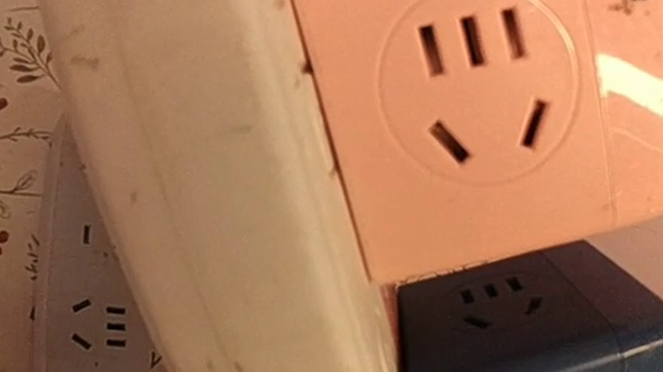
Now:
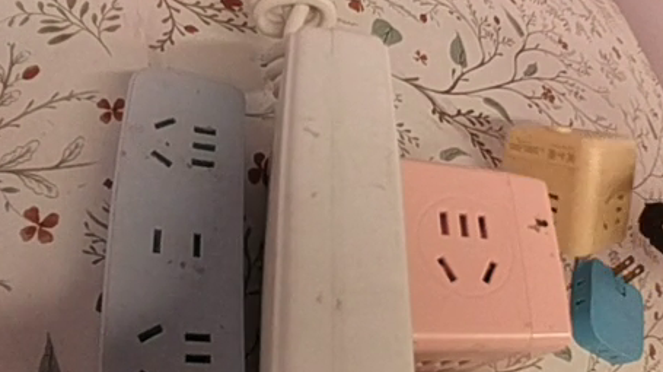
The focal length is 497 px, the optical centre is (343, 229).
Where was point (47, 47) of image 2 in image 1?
[16, 84]
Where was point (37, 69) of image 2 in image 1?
[5, 102]
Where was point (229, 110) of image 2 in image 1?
hidden
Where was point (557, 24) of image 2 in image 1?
hidden
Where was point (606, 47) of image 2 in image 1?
hidden
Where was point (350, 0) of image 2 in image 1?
hidden
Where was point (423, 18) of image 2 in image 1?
hidden
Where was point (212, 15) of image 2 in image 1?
hidden
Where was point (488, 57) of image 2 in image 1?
hidden
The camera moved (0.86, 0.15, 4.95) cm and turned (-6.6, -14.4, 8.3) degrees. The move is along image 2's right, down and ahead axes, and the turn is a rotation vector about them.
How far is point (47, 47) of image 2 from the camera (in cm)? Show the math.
Same point in image 1: (16, 84)
Lens distortion: too large to triangulate
Estimated depth ≈ 17.0 cm
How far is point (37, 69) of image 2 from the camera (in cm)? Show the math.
Same point in image 1: (5, 102)
Lens distortion: too large to triangulate
Estimated depth ≈ 16.5 cm
